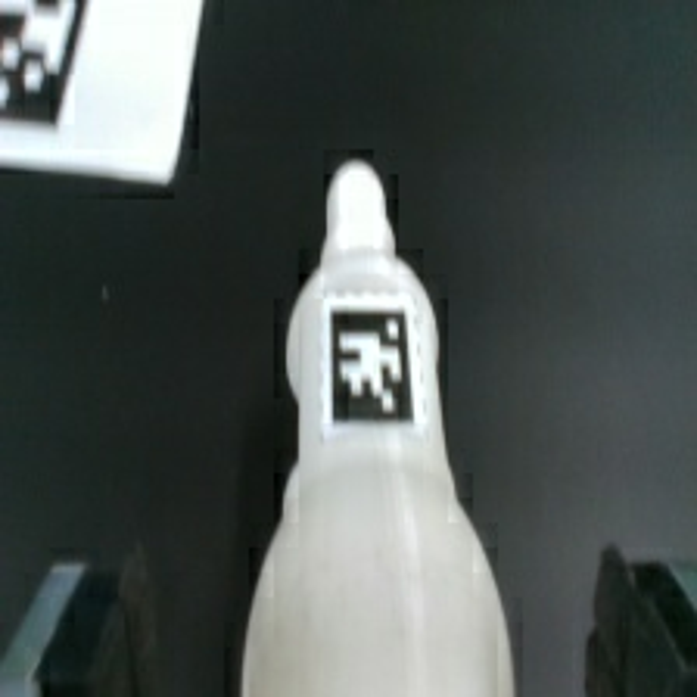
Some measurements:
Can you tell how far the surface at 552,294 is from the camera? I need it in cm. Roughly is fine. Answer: I'd say 18 centimeters.
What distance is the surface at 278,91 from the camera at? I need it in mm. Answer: The depth is 206 millimeters.
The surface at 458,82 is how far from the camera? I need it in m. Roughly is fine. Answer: 0.21 meters, roughly.
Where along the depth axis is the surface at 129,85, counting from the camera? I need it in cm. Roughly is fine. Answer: It's about 21 centimeters away.
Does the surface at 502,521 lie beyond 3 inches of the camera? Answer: yep
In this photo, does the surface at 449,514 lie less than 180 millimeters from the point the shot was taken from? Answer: yep
